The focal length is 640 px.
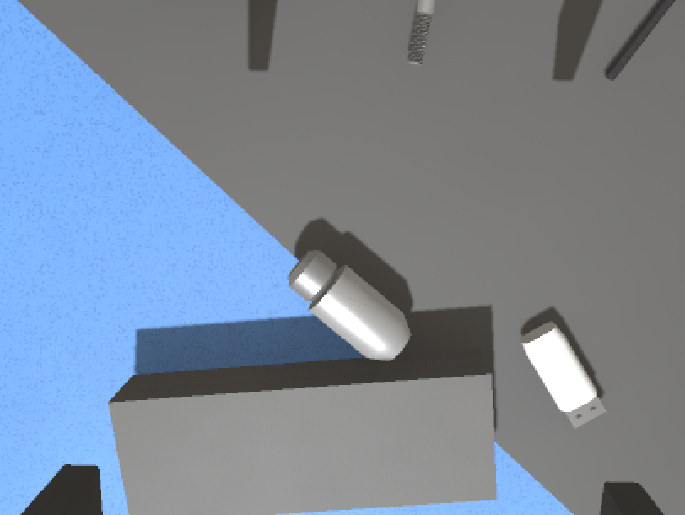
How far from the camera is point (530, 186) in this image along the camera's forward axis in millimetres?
238

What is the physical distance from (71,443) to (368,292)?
14.5 cm

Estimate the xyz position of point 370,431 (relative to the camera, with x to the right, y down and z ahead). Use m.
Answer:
(0.011, 0.064, 0.235)

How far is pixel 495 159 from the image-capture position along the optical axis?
0.237m

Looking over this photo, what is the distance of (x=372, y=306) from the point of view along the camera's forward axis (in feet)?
0.758

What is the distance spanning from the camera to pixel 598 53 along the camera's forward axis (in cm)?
22.7

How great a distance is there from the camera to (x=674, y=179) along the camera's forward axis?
236 mm

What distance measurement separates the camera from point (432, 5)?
0.217 metres

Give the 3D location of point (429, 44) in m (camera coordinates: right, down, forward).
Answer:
(0.031, -0.076, 0.228)

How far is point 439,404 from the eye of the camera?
23.2 centimetres

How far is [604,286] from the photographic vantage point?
0.806ft

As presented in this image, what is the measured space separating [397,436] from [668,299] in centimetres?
11.8

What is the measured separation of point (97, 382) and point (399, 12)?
0.188 m

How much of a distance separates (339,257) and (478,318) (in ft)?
0.196
